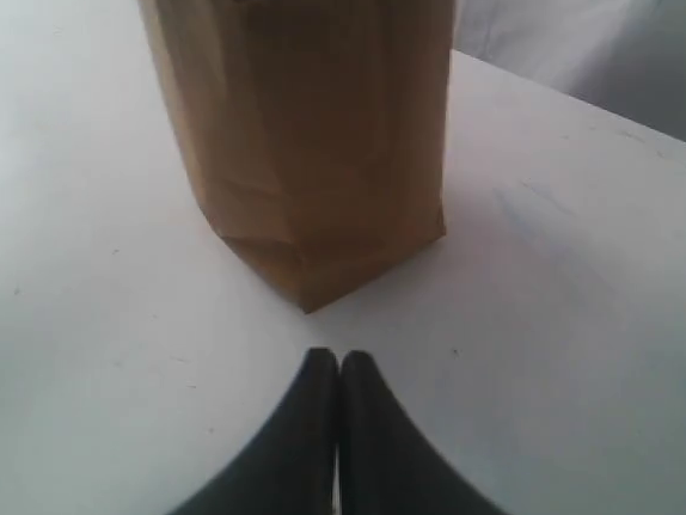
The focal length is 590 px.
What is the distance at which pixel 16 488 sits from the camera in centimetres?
37.1

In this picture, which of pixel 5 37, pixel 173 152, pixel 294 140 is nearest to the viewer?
pixel 294 140

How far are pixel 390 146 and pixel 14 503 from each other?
318mm

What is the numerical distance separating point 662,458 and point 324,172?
0.277 metres

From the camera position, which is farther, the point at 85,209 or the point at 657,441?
the point at 85,209

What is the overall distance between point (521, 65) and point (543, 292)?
41.3cm

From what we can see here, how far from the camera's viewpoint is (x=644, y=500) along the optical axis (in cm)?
36.1

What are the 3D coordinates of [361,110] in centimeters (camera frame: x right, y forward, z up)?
(1.1, 34.2, 8.6)

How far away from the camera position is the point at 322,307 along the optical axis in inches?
18.09

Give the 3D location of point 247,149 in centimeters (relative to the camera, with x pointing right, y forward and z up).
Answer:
(-5.6, 34.4, 6.3)

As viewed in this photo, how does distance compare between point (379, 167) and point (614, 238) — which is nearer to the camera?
point (379, 167)

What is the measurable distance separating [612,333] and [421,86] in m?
0.234

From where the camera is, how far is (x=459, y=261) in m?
0.489

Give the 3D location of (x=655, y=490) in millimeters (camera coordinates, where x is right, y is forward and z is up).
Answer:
(188, 365, -140)

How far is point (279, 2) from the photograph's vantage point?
0.275 meters

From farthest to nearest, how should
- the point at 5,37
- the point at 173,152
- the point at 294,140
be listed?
the point at 5,37 → the point at 173,152 → the point at 294,140

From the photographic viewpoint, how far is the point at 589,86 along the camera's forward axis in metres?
0.722

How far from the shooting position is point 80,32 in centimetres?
75.5

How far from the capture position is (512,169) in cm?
56.5

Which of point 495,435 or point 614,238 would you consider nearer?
point 495,435

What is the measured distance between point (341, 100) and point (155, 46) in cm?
11.5

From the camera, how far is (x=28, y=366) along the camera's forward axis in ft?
1.403

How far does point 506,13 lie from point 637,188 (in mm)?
321
